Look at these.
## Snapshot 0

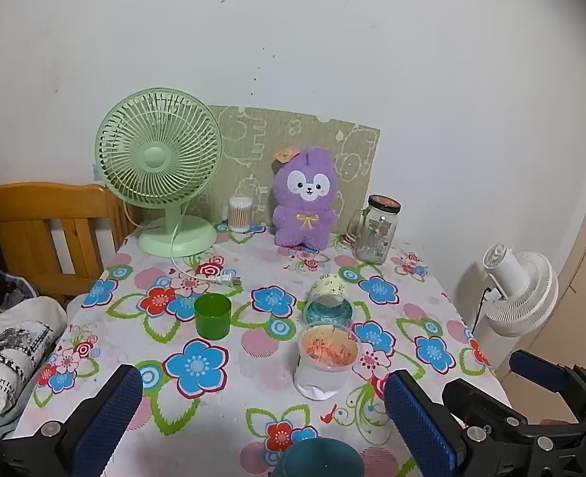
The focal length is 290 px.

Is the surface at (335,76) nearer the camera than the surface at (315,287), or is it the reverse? That would be the surface at (315,287).
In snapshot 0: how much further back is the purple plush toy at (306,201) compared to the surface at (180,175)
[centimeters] By about 16.7 cm.
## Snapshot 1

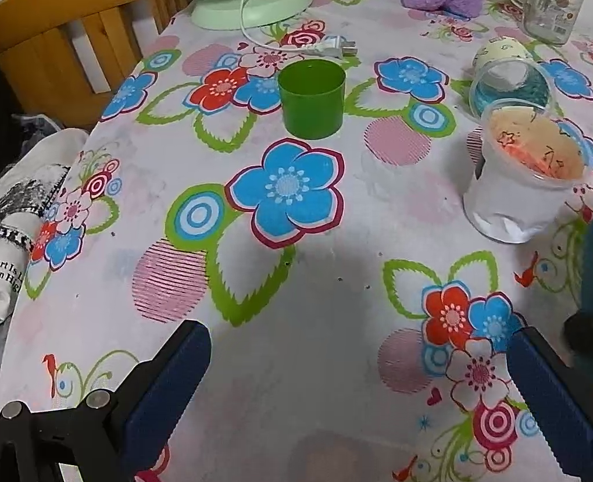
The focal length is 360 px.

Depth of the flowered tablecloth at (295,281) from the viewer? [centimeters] It's 21.8 cm away.
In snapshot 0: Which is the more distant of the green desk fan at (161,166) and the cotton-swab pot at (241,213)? Probably the cotton-swab pot.
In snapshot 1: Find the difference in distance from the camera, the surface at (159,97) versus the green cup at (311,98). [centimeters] Approximately 9.1 cm.
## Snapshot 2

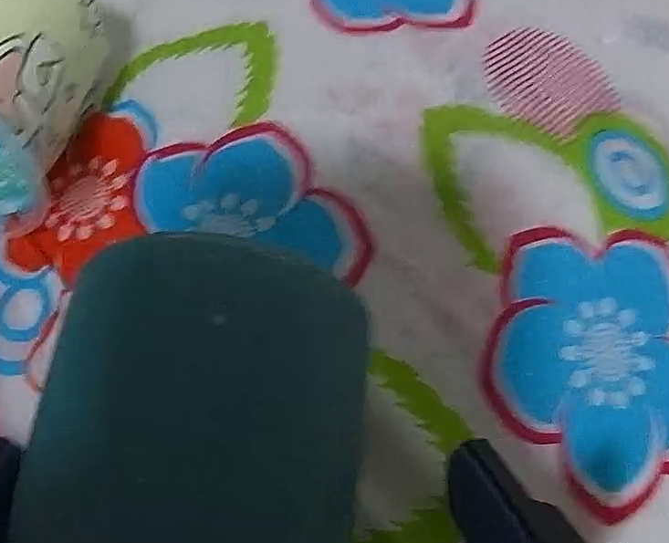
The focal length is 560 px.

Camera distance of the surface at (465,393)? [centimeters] That's 14.0 cm.
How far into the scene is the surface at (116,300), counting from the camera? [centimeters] 9.0 cm or so.
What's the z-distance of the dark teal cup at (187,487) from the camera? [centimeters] About 7.6 cm.
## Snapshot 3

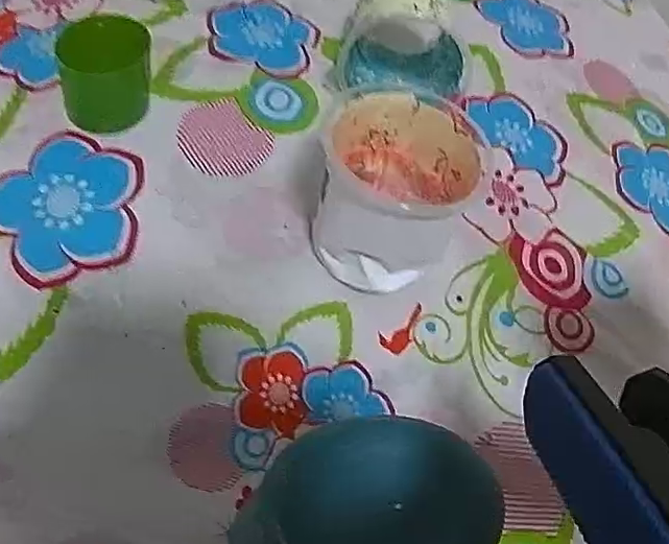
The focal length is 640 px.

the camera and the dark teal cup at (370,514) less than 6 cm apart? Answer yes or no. no
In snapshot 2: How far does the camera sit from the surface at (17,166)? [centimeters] Approximately 12.3 cm.
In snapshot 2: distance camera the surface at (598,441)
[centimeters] I'd estimate 13.6 cm.
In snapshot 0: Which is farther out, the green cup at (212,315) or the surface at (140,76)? That's the surface at (140,76).
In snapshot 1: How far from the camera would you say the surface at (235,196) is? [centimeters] That's 25.5 cm.
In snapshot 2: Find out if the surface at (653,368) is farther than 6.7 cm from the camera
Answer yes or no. yes
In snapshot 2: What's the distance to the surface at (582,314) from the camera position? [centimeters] I'd estimate 15.1 cm.
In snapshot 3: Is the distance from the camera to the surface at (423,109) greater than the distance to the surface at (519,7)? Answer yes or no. no
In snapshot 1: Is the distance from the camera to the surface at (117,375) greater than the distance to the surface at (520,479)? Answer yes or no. yes
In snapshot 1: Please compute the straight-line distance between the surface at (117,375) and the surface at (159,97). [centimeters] 26.9 cm
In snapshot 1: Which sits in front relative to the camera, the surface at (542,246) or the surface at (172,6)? Closer: the surface at (542,246)
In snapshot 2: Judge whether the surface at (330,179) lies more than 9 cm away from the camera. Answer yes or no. yes
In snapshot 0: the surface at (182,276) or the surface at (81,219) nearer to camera That would be the surface at (182,276).
